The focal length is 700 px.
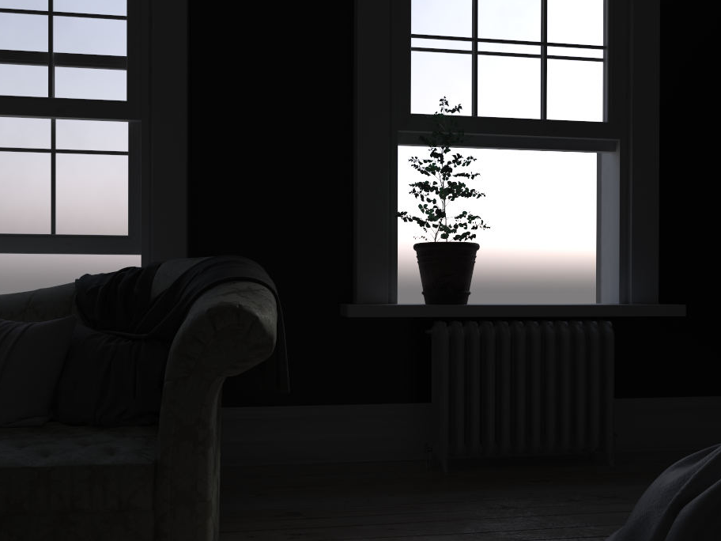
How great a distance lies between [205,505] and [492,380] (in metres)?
1.95

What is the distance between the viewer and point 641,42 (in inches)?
168

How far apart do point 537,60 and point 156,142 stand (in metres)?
2.25

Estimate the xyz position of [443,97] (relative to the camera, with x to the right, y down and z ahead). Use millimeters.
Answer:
(478, -999, 4103)

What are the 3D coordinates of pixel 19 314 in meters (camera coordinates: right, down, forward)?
(-1.54, 0.20, 3.14)

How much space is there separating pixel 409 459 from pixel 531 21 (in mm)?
2670

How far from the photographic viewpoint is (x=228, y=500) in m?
3.26

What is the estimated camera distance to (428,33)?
13.4ft

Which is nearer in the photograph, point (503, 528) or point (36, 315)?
point (503, 528)

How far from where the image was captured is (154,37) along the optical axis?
12.4 ft

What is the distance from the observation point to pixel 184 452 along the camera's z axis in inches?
89.0

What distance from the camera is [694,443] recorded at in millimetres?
4346

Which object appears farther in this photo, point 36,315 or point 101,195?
point 101,195

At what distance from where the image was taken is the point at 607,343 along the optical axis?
12.9 feet

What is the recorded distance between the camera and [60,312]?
3143 mm

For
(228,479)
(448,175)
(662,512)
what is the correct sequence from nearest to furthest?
(662,512), (228,479), (448,175)

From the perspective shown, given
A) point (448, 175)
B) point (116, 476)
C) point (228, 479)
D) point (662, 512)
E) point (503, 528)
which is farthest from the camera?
point (448, 175)

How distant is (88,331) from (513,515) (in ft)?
6.55

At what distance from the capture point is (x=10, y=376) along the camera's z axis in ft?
8.90

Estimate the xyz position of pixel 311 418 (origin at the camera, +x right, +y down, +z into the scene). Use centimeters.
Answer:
(-28, 85, 398)

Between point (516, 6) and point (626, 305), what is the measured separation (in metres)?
1.86

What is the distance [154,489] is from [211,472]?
0.19 m

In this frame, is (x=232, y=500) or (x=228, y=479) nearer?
(x=232, y=500)
